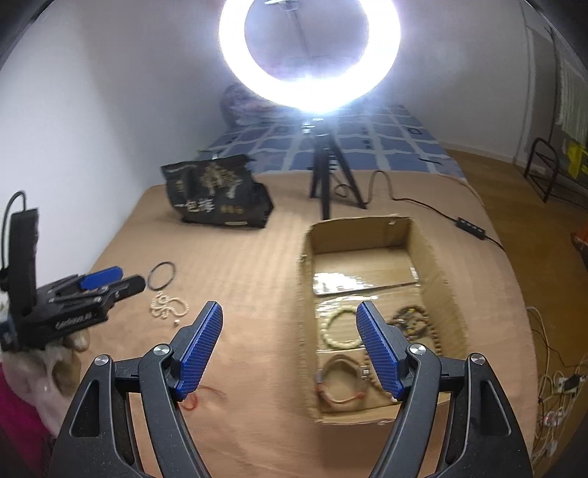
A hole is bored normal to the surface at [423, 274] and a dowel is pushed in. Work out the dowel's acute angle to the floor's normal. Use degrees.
79
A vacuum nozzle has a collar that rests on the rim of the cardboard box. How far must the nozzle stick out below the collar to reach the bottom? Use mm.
56
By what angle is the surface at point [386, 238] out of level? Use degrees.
85
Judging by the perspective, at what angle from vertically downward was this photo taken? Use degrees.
47
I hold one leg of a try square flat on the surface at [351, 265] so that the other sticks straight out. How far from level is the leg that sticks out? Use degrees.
89
